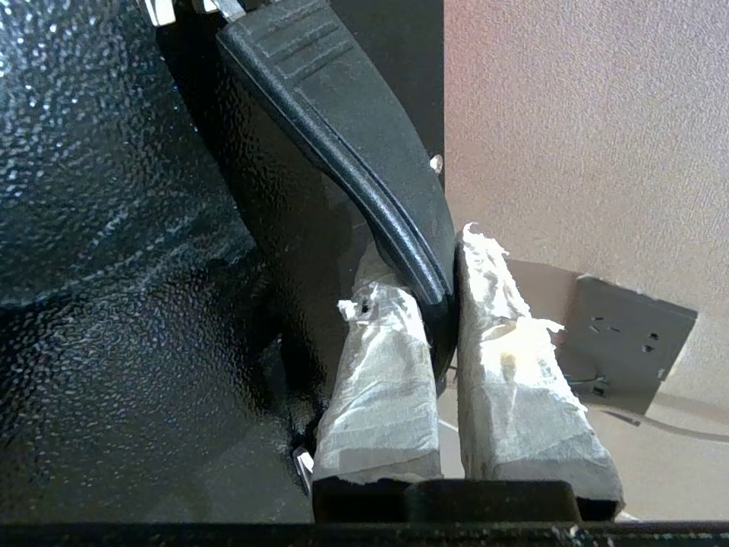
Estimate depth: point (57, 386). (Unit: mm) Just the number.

101

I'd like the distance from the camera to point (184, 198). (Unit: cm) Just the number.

11.1

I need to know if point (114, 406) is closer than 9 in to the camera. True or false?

true

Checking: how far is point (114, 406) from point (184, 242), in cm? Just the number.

4.0

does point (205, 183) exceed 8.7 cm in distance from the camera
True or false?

true

